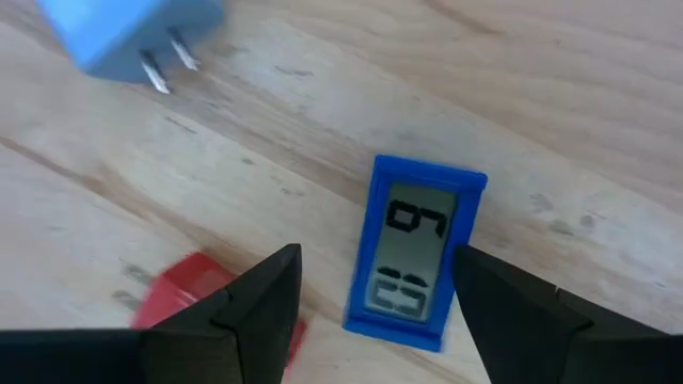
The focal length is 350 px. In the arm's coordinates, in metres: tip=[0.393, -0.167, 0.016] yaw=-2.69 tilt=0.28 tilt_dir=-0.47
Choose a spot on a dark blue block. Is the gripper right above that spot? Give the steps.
Dark blue block: at (416, 256)
Where the gripper would land: (377, 251)
Offset right in the picture ≈ 0.013 m
Offset up in the picture ≈ -0.002 m
Picture right, in the arm's axes = (cos(yaw), sin(yaw)) = (cos(-2.69), sin(-2.69)) = (-0.900, -0.436)
Picture up, in the arm's axes = (-sin(yaw), cos(yaw)) = (0.436, -0.900)
Move = offset right × picture right + offset up × picture up = 0.013 × (-0.900, -0.436) + (-0.002) × (0.436, -0.900) = (-0.013, -0.004) m
Target = tip + move = (0.393, -0.167) + (-0.013, -0.004) = (0.380, -0.171) m
Distance to move = √((-0.013)² + (-0.004)²) = 0.014 m
Lined up (within 0.02 m)? 0.014 < 0.02, so yes
